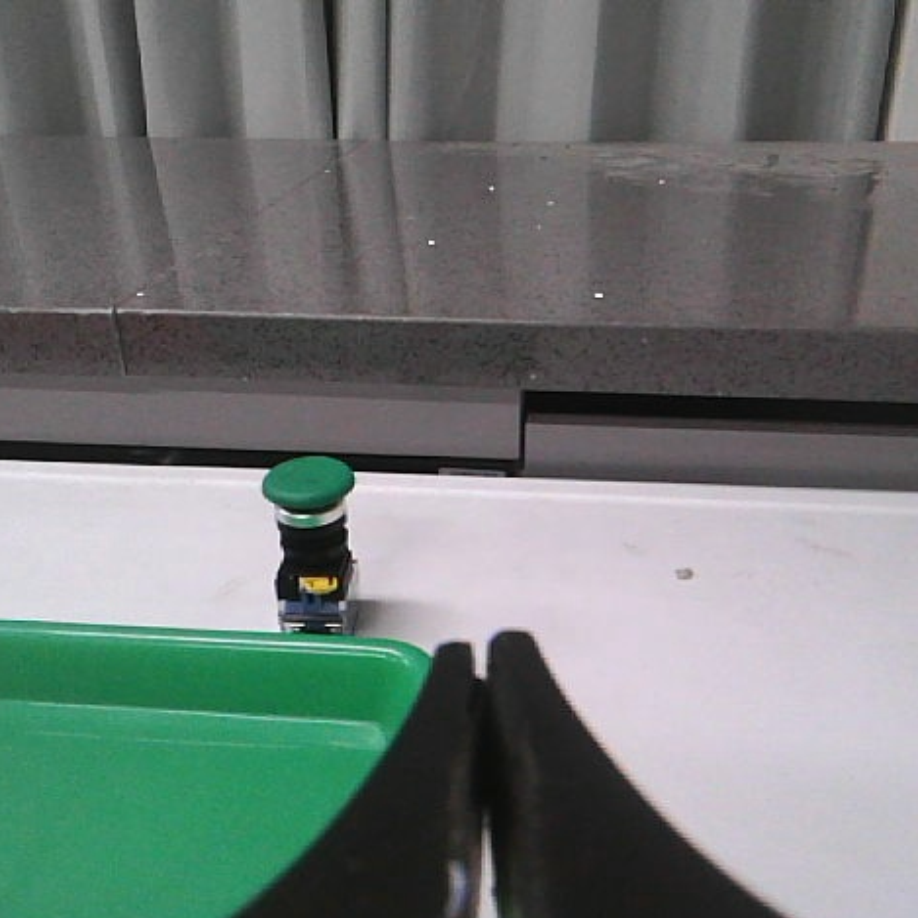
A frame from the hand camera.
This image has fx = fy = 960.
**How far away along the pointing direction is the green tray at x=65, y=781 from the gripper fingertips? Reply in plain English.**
The approach-axis offset between the TCP and the green tray at x=65, y=781 is 18.7 cm.

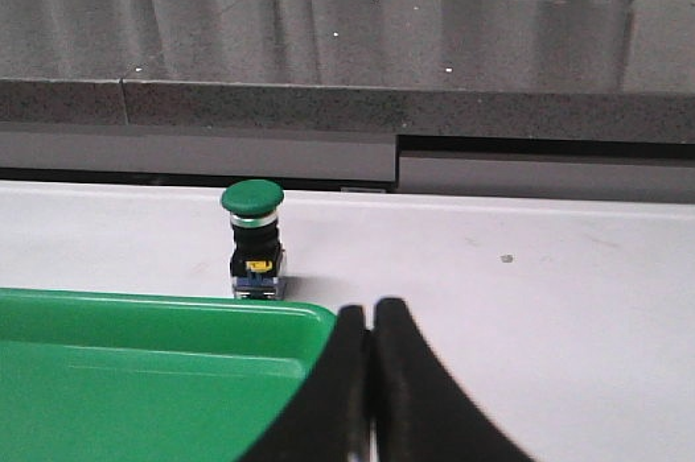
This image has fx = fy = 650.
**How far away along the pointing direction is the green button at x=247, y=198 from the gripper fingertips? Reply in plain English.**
The approach-axis offset between the TCP and the green button at x=247, y=198 is 26.5 cm.

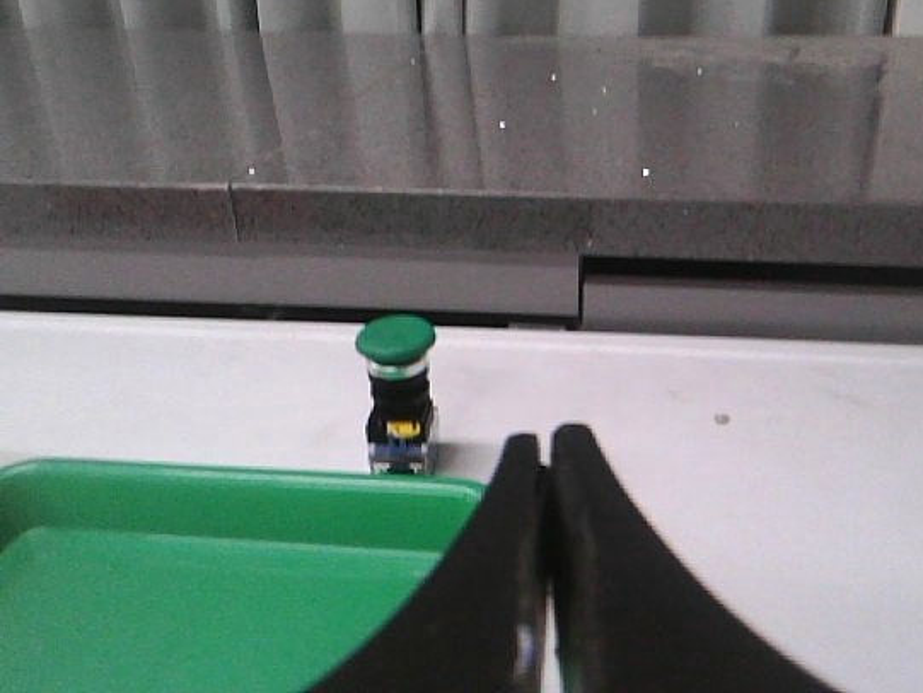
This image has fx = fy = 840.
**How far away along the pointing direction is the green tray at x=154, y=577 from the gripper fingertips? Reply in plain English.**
The approach-axis offset between the TCP and the green tray at x=154, y=577 is 19.4 cm.

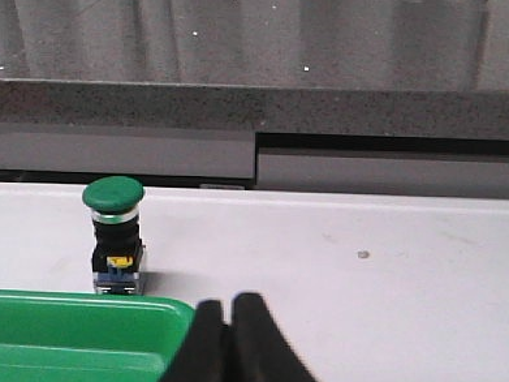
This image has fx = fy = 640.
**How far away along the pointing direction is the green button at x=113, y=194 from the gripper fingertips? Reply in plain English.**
The approach-axis offset between the TCP and the green button at x=113, y=194 is 26.6 cm.

